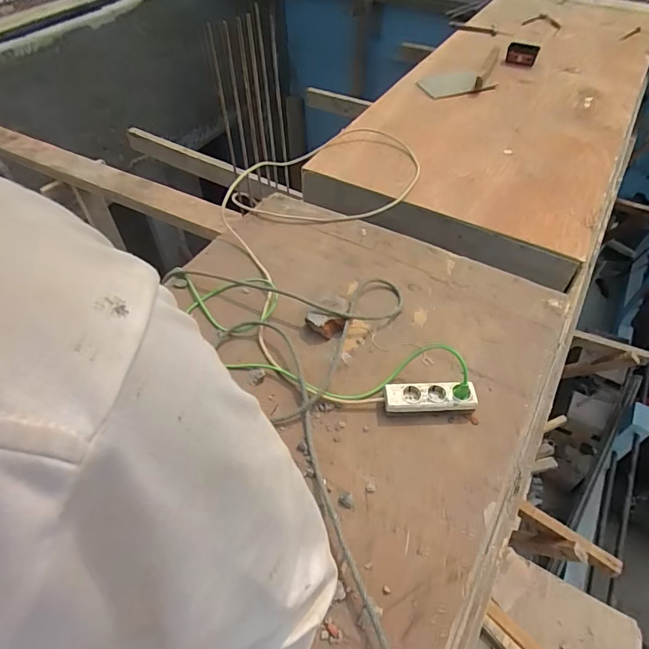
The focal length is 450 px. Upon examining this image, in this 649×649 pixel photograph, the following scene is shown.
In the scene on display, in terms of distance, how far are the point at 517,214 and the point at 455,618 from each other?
3.617 feet

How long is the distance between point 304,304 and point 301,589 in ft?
2.755

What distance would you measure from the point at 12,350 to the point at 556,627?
2.455m

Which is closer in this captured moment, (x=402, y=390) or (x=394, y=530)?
(x=394, y=530)

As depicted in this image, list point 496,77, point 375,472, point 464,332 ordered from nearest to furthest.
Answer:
point 375,472
point 464,332
point 496,77

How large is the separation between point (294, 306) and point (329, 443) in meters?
0.347

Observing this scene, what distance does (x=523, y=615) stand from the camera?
6.312ft

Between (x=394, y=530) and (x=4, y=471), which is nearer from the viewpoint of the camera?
(x=4, y=471)

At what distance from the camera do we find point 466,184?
1448 mm

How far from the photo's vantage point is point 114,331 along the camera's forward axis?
0.126 metres

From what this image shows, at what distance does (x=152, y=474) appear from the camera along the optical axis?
13.8 cm

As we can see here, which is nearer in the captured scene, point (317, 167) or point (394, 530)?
point (394, 530)

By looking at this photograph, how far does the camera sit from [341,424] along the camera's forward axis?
3.002 ft

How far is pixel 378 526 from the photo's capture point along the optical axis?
794 millimetres

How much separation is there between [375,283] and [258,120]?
69.9 cm

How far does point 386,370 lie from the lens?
1004mm

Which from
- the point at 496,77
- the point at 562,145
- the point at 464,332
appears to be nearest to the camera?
the point at 464,332

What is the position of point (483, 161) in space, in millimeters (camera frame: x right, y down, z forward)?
(536, -549, 1504)

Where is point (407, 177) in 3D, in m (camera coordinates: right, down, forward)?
(0.268, -0.476, 1.443)

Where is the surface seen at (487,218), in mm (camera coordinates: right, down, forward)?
(491, -321, 1344)

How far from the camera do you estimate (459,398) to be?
91.4 cm

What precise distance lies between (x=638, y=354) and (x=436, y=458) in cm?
128.5

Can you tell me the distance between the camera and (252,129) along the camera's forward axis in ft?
4.602
